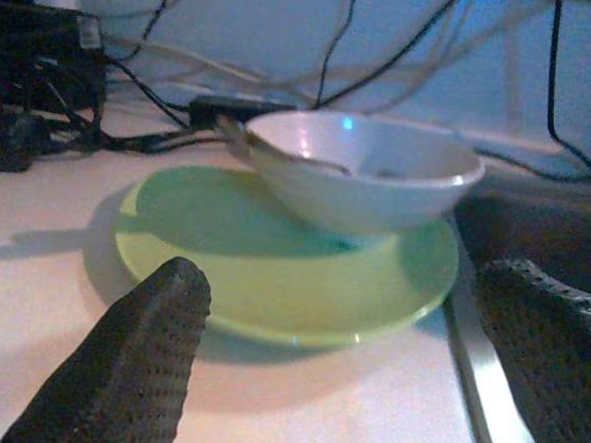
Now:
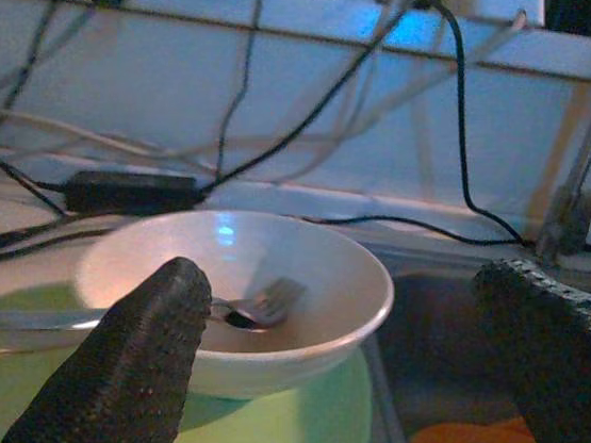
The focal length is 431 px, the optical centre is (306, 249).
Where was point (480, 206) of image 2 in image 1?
[564, 142]
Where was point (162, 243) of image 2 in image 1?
[291, 129]
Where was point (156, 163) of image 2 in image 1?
[261, 92]
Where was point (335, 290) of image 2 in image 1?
[433, 173]
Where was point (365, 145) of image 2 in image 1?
[455, 78]
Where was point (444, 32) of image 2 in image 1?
out of view
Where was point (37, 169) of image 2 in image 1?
[164, 94]
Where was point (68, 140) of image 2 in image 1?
[191, 68]
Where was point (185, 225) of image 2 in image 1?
[308, 118]
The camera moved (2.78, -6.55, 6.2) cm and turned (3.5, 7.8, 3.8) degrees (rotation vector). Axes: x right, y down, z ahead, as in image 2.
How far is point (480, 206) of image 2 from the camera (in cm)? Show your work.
Same point in image 1: (564, 142)
Lens distortion: small
Corrected for the turn = (564, 142) rotated by (-3.5, -7.8, -3.8) degrees = (481, 162)
Parallax in y = 162 - 206 = -44 px
Pixels from centre = 162 - 249 = -87 px
Depth = (focal length × move down - pixels from centre × move ahead) / parallax = (431 × (-6.55) - (-87) × 6.2) / (-44) = (-2823.05 - (-539.4)) / (-44) = -2283.65 / (-44) = 51.9 cm
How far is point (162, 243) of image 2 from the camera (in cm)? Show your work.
Same point in image 1: (291, 129)
Lens distortion: small
Corrected for the turn = (291, 129) rotated by (-3.5, -7.8, -3.8) degrees = (225, 159)
Parallax in y = 159 - 243 = -84 px
Pixels from centre = 159 - 249 = -90 px
Depth = (focal length × move down - pixels from centre × move ahead) / parallax = (431 × (-6.55) - (-90) × 6.2) / (-84) = (-2823.05 - (-558)) / (-84) = -2265.05 / (-84) = 27.0 cm
